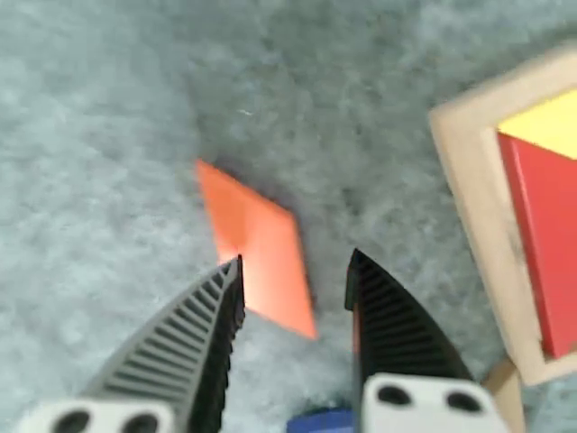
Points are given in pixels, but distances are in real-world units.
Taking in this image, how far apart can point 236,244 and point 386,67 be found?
70 millimetres

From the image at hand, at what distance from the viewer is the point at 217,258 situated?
14.2 centimetres

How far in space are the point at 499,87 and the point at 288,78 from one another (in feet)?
0.188

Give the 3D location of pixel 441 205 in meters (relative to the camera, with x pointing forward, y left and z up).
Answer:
(0.134, -0.053, 0.002)

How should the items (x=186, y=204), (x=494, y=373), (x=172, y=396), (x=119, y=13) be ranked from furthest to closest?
(x=494, y=373), (x=186, y=204), (x=119, y=13), (x=172, y=396)

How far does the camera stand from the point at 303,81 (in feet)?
0.385

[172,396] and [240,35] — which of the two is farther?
[240,35]

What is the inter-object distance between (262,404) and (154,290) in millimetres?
68

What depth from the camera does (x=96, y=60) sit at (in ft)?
0.379

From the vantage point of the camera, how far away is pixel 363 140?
0.125m

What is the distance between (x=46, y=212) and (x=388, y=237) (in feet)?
0.374

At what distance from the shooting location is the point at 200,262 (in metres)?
0.143

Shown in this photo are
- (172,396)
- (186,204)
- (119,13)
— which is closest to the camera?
(172,396)

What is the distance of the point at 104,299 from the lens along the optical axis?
14.9 cm

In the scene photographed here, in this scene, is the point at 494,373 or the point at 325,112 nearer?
the point at 325,112

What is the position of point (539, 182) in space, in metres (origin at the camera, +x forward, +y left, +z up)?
(0.121, -0.077, 0.009)

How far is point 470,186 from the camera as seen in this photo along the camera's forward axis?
0.394ft

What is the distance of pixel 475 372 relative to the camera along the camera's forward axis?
16.6cm

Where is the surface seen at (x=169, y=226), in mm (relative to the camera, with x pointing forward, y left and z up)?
(137, 37, -5)

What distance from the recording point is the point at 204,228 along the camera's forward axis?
138 mm

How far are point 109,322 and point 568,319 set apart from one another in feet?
0.538

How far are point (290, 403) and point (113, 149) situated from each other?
0.402 ft

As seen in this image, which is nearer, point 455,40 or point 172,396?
point 172,396
